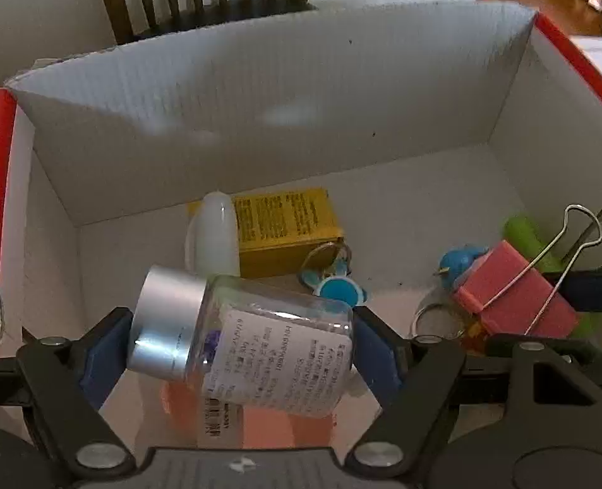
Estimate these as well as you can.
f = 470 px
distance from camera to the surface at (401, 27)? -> 20.6 cm
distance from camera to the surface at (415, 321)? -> 23.2 cm
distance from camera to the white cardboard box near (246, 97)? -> 21.5 cm
